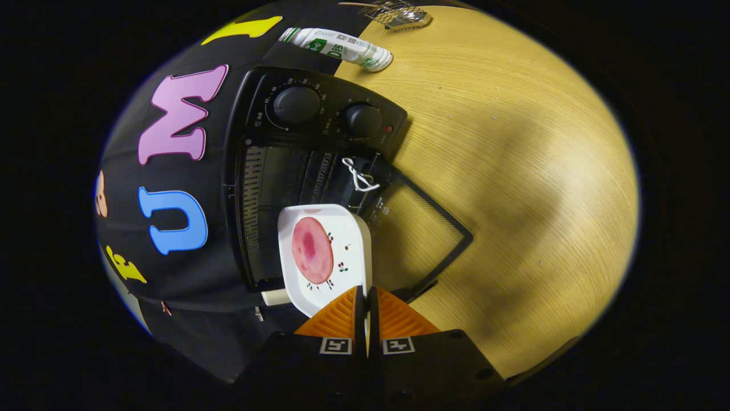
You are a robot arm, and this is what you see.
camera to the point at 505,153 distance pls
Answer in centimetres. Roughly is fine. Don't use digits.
Fourteen centimetres
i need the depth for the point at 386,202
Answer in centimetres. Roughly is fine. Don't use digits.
Twenty-six centimetres
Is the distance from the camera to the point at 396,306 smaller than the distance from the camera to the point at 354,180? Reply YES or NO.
YES
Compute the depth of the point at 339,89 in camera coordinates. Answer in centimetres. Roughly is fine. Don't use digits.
Twelve centimetres
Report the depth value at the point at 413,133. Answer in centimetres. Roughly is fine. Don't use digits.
Twenty-one centimetres
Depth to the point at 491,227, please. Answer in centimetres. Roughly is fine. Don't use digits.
Sixteen centimetres
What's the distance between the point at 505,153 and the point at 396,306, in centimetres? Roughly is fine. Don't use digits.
Eighteen centimetres
